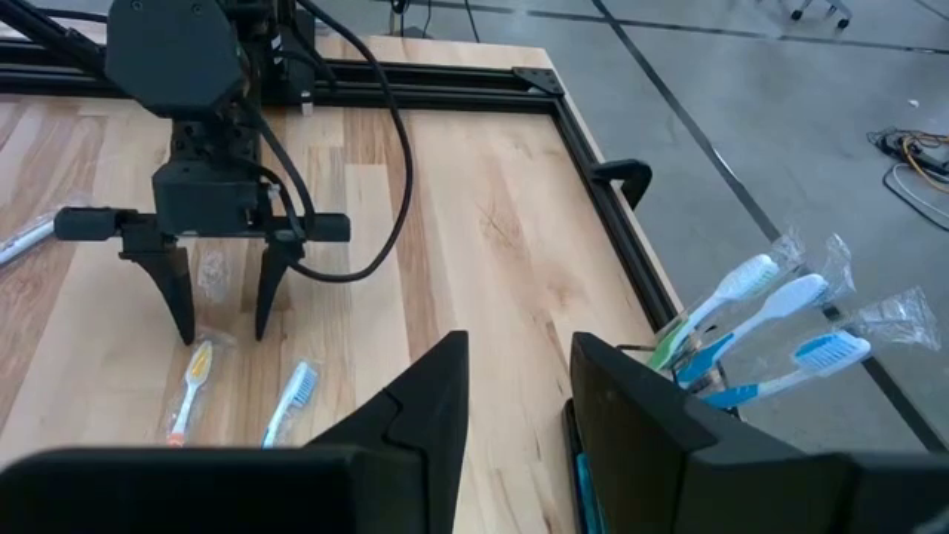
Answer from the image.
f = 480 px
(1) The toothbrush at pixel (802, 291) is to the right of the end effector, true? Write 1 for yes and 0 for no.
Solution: 1
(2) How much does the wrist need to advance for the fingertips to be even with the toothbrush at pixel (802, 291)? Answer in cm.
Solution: About 12.9 centimeters.
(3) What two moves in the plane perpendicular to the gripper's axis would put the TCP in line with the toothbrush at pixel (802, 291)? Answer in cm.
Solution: Right by 15.7 centimeters, then down by 4.1 centimeters.
